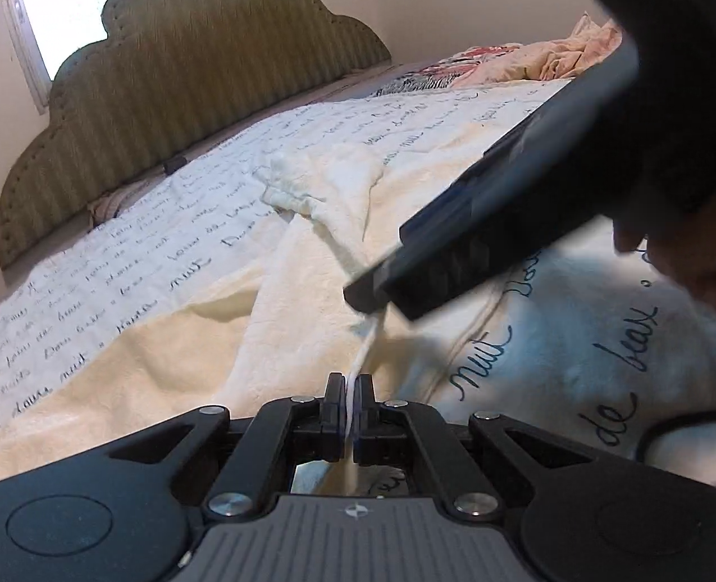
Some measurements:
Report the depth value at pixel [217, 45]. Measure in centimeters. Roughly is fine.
Around 142 cm
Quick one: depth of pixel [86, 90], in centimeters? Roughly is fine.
Around 111 cm
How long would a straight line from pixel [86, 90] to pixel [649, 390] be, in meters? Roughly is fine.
Around 1.61 m
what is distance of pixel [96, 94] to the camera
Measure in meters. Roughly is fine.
Around 1.14 m
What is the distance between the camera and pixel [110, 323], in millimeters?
Around 303 mm
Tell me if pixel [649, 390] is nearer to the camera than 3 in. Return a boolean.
False
